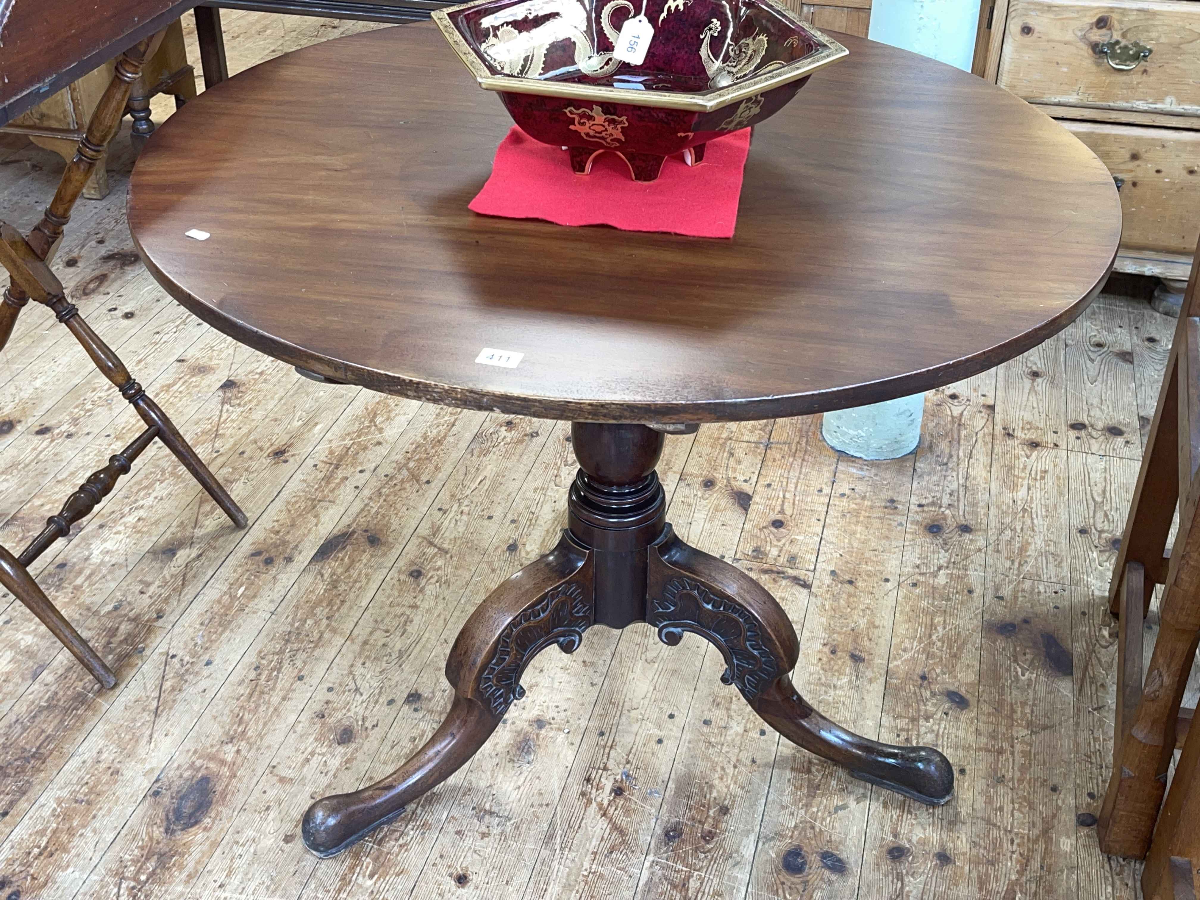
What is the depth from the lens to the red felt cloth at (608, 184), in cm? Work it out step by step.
Opposite edges: (486, 180), (742, 182)
Physical span parallel to the image plane ≈ 26.5 cm
Apparent span = √((742 − 486)² + (182 − 180)²) = 256 px
Focal length ≈ 1140 px
Distance = focal length × physical span / apparent span = 1140 × 26.5 / 256 = 118.0 cm
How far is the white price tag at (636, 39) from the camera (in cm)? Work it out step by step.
Opposite edges: (644, 13), (626, 62)
Physical span parallel to the image plane ≈ 6.2 cm
Apparent span = √((644 − 626)² + (62 − 13)²) = 52 px
Distance = focal length × physical span / apparent span = 1140 × 6.2 / 52 = 135.9 cm
